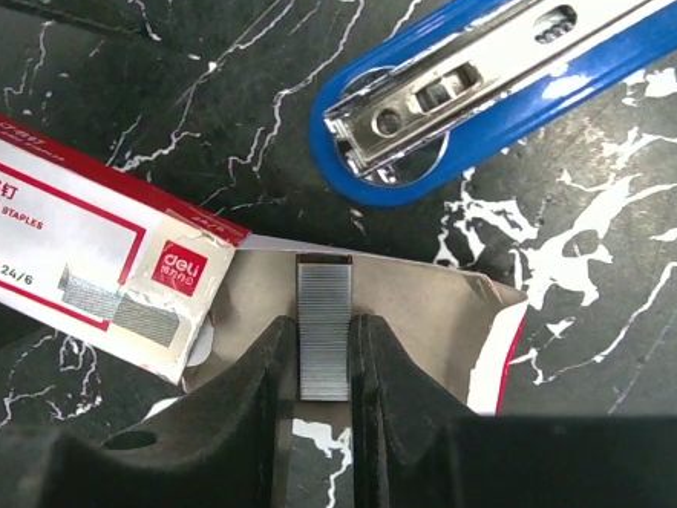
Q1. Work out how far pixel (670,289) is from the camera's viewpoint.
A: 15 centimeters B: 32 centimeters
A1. A

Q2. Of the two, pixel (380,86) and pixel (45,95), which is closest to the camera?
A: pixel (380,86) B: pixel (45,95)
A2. A

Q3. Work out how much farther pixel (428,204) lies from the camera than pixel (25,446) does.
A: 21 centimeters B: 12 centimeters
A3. B

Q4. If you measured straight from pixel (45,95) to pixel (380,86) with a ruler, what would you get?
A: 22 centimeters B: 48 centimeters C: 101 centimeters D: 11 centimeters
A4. D

